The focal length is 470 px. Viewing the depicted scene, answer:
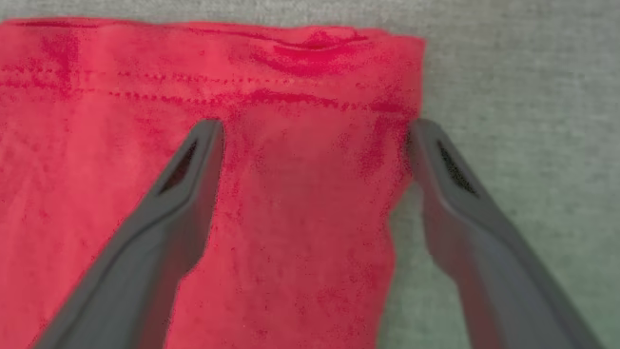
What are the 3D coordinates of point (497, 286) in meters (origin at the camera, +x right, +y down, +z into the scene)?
(0.028, 0.017, 0.073)

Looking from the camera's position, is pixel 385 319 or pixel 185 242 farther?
pixel 385 319

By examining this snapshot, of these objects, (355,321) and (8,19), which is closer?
(355,321)

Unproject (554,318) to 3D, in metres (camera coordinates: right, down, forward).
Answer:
(0.034, 0.020, 0.068)

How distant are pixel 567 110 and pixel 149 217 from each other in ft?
0.329

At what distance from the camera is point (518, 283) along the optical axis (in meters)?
0.072

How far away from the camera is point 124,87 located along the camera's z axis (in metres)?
0.135

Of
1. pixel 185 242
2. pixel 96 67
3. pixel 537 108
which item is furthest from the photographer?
pixel 96 67

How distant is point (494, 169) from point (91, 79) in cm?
11.8

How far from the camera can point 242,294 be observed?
126 mm

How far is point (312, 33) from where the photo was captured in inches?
5.00

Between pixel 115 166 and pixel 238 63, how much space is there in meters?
0.046

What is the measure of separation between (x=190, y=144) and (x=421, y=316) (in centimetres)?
7.0

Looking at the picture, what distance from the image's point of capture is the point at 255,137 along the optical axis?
0.417 ft

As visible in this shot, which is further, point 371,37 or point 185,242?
point 371,37

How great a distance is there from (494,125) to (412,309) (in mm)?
51

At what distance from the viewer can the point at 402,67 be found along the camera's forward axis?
12.1 cm

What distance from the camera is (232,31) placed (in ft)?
0.435

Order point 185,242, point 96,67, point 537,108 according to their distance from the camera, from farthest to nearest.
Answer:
point 96,67
point 537,108
point 185,242

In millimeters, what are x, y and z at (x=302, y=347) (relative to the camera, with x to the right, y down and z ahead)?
(-2, 43, 123)

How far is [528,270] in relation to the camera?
7.4 cm

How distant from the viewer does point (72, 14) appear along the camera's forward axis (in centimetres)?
14.9

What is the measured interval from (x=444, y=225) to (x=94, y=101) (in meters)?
0.108
